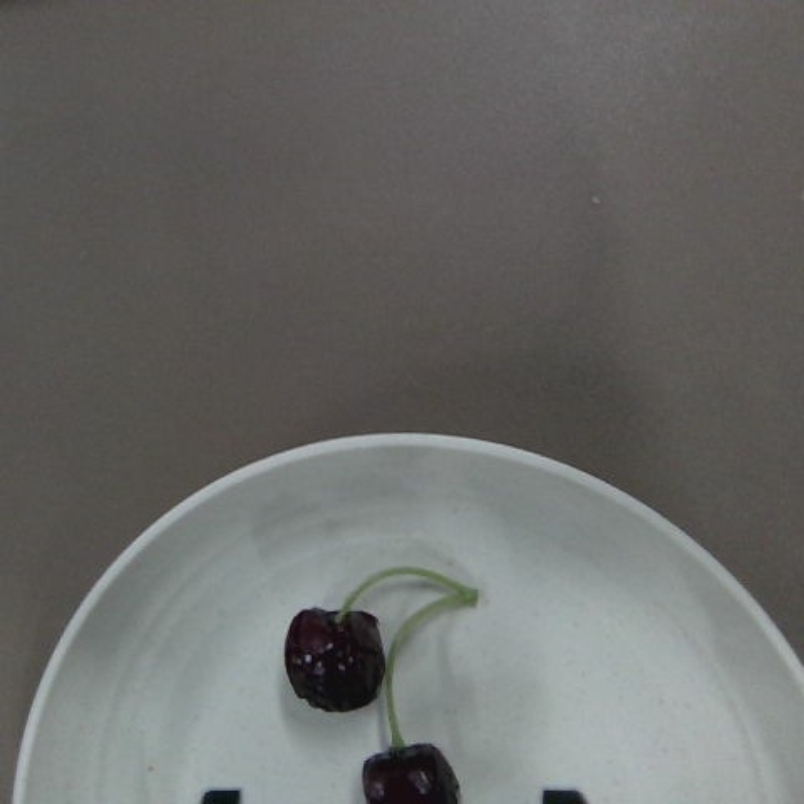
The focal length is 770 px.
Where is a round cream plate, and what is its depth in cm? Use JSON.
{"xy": [205, 587], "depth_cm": 20.7}
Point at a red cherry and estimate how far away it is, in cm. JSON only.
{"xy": [337, 655], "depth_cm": 19.8}
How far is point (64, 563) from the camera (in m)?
0.226
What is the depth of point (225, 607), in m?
0.210
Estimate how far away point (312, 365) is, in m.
0.218
